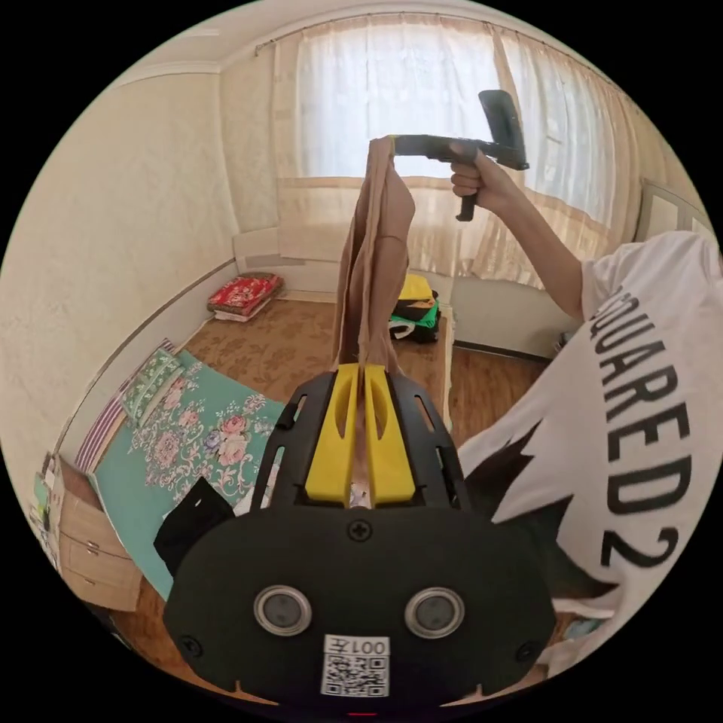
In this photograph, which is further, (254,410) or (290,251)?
(290,251)

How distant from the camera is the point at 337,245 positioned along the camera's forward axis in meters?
1.854

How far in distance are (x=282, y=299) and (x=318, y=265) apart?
574 mm

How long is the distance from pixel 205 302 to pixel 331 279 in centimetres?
156.8

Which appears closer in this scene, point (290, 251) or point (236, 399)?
point (236, 399)

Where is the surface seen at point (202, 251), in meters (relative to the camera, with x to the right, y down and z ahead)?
(-1.888, -1.359, 1.814)

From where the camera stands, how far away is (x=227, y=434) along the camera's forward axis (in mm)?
1135

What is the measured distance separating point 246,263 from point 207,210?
0.864 m

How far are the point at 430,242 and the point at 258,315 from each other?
72.92 inches

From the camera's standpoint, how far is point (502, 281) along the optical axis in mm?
1769

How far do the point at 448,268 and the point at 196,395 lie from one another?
7.959 ft

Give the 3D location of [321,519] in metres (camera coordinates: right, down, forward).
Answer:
(-0.012, 0.042, 0.050)

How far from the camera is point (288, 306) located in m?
2.135

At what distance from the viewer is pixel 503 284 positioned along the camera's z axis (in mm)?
1786

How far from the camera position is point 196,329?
201.2 centimetres

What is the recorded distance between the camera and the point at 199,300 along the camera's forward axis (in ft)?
6.476

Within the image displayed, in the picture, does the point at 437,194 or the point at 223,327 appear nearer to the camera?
the point at 437,194

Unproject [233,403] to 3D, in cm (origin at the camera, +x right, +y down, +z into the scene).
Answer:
(-92.3, 24.4, 130.6)

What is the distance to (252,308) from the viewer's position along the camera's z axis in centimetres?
198.0

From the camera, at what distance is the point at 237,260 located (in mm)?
2286

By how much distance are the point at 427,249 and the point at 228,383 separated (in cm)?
201.3
